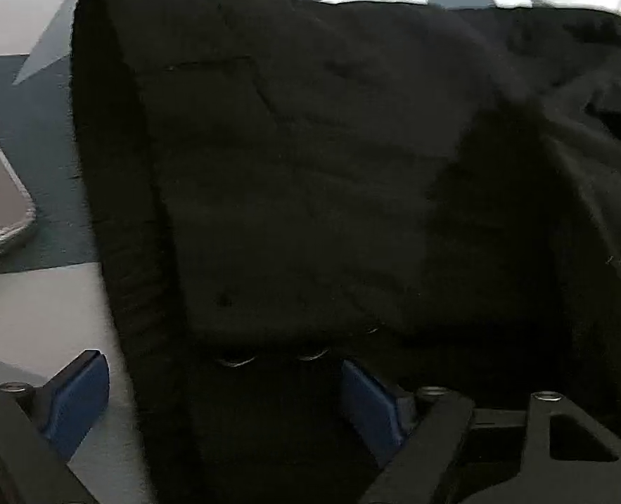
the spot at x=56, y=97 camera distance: 215 mm
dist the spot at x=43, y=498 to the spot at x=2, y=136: 184 mm
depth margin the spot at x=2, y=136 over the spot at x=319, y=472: 51 mm
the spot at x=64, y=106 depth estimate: 214 mm
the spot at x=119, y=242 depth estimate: 161 mm
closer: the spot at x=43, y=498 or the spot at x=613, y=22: The spot at x=43, y=498
